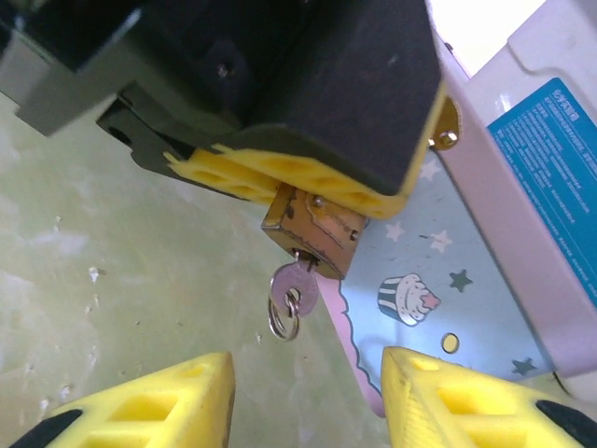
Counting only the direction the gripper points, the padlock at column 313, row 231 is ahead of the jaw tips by 0.016 meters.
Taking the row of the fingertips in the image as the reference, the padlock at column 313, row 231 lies above it.
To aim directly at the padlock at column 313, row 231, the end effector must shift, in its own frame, up.
